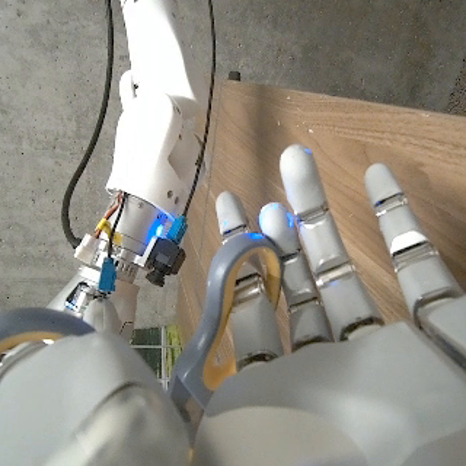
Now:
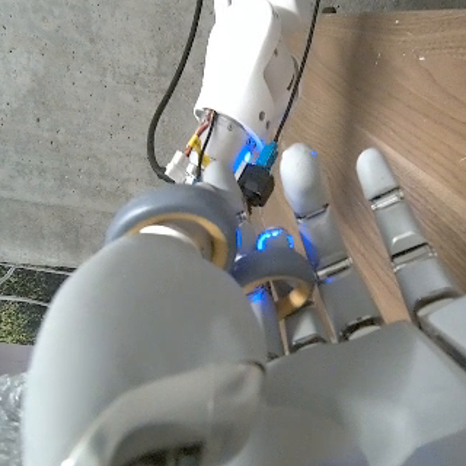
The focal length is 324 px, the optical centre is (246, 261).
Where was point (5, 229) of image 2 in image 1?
out of view
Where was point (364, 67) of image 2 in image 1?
[269, 131]
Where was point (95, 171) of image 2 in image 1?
[18, 238]
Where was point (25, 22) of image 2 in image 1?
out of view
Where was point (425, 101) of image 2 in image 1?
[318, 165]
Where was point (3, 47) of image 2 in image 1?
out of view
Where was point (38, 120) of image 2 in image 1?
out of view
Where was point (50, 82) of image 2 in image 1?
out of view
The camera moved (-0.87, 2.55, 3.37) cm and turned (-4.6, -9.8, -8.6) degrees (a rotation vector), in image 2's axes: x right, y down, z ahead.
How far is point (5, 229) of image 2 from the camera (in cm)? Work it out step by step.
Match in image 1: out of view, so can't triangulate
Depth by eye ≈ 96.9 cm
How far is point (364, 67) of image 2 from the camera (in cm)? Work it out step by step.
Match in image 1: (269, 131)
Lens distortion: small, but non-square pixels can throw off triangulation
Depth by eye ≈ 39.6 cm
